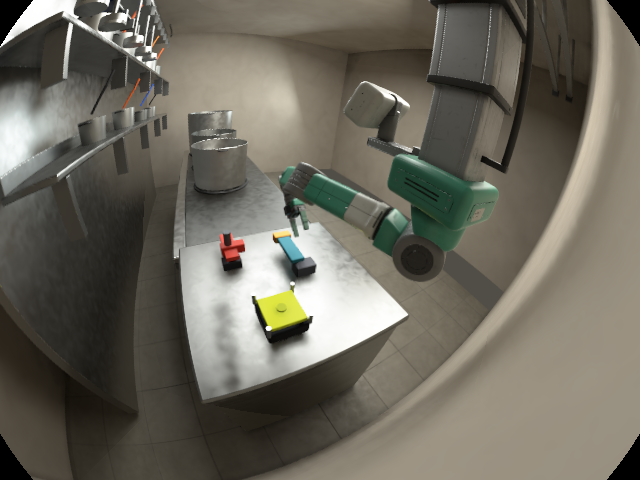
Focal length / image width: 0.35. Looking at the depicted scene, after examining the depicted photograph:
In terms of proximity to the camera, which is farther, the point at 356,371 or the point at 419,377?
the point at 419,377

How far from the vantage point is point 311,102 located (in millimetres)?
4291

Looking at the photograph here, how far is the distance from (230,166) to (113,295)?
53.10 inches

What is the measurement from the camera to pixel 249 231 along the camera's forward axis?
1339 mm

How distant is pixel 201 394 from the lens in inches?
19.60

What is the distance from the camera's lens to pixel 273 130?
168.69 inches

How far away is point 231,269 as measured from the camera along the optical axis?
95.8cm

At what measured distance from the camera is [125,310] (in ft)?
4.14

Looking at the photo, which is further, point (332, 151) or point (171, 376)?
point (332, 151)

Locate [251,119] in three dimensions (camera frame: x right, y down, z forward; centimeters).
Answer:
(-136.8, -240.6, 391.9)

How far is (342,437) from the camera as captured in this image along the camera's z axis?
104.2 centimetres

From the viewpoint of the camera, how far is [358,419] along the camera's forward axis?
1156 millimetres

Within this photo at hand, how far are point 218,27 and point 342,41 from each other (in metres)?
2.28

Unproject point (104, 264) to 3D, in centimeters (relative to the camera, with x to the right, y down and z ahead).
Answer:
(-153.3, 17.4, 107.5)

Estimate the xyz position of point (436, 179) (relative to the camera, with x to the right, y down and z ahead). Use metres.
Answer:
(0.187, -0.097, 0.320)

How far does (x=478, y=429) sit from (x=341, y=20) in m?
3.81

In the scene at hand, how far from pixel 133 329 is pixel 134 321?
0.15m

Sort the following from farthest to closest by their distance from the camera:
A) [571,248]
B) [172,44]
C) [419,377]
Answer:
[172,44]
[419,377]
[571,248]

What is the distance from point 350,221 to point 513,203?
9.601 ft

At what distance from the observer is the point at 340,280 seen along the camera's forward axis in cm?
100.9

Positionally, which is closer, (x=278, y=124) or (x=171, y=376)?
(x=171, y=376)

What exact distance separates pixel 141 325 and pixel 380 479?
2.14 meters

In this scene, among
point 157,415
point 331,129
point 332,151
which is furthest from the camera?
point 332,151
